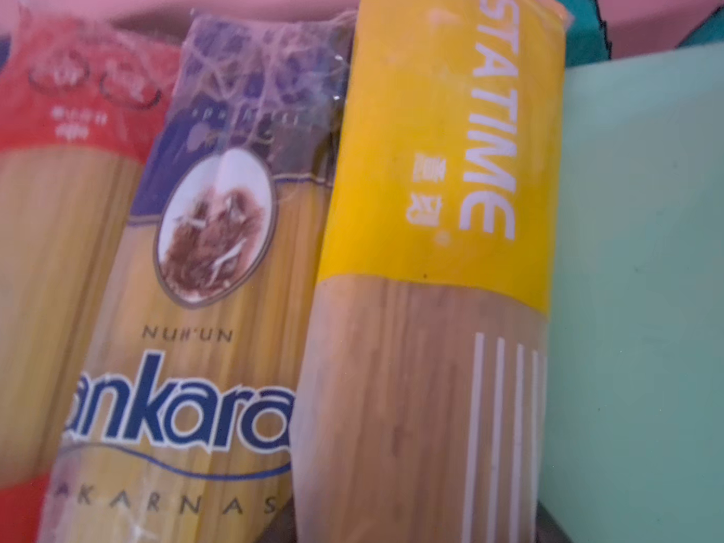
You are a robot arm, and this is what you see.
Input: To wedge a folded napkin into the gap between the Ankara pack @ (195, 369) and the red pack @ (11, 249), which side of the red pack @ (11, 249) should it go against, from the camera's view: right or left?
Output: right
Input: Going by the picture, should the Ankara pack @ (195, 369) be shifted left or right to make it less off-centre?
Output: right
Input: With y measured upward from the image's bottom edge, which of the Ankara pack @ (195, 369) or the red pack @ (11, 249) comes first when sorting by y ascending?
Output: the Ankara pack
Input: If a robot misplaced the yellow pack @ (432, 314) onto the red pack @ (11, 249)'s location, which direction in the image fixes it, right or left?
Output: right
